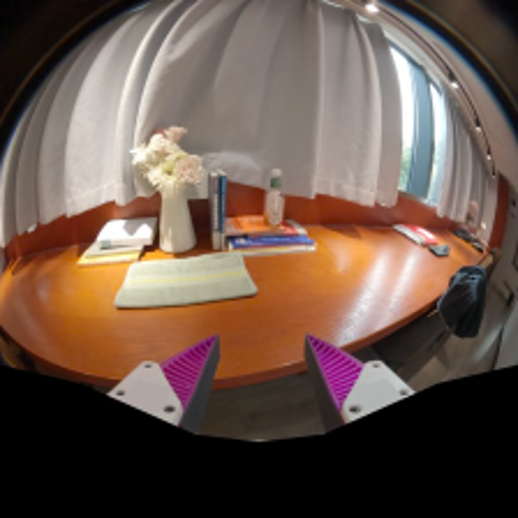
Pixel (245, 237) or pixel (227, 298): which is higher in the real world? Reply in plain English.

Pixel (245, 237) is higher.

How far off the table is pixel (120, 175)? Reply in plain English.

It's 0.273 metres up.

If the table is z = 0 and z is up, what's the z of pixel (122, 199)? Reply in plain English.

Its height is 0.194 metres.

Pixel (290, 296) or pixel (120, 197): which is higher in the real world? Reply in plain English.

Pixel (120, 197) is higher.

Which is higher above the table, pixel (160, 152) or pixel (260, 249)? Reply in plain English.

It's pixel (160, 152).

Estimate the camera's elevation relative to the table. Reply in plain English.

The camera is at 0.317 metres.

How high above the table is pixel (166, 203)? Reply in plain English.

Its height is 0.161 metres.

